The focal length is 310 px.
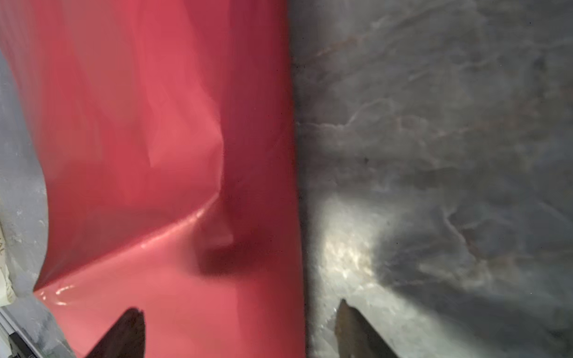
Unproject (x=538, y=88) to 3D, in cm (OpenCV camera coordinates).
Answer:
(5.7, -2.0, 8.1)

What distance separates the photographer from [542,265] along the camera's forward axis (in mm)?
91

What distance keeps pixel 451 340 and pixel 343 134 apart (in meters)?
0.07

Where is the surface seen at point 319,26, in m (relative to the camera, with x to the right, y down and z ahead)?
(0.010, -0.046, 0.099)

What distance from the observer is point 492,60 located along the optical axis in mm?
83

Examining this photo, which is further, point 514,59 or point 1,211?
point 1,211

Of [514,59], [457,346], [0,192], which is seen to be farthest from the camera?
[0,192]

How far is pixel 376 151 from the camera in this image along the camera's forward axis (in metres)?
0.10

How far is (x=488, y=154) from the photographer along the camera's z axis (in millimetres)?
89

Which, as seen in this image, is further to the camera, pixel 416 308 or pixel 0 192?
pixel 0 192

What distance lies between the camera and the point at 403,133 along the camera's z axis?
0.319 feet

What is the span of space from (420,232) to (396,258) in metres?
0.01

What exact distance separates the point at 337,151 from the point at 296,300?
0.193ft

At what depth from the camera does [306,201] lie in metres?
0.12

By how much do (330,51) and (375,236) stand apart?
5.8 centimetres

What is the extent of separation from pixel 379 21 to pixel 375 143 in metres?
0.03

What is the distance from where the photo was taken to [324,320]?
0.13 meters

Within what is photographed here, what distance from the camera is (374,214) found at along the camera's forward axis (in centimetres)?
10.9

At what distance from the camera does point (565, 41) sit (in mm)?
76

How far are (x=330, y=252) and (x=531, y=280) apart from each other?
54 millimetres

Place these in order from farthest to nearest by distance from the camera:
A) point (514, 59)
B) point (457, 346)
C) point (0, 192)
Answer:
point (0, 192) > point (457, 346) > point (514, 59)

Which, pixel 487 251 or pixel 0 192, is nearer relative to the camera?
pixel 487 251

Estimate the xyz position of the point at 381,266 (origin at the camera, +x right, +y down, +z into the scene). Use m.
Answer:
(0.030, 0.026, 0.113)
